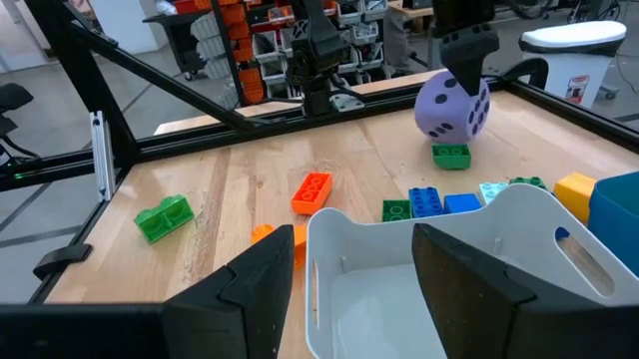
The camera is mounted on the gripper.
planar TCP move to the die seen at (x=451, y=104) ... Right: 16 cm and up: 0 cm.
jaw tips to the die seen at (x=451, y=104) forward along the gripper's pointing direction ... 34 cm.
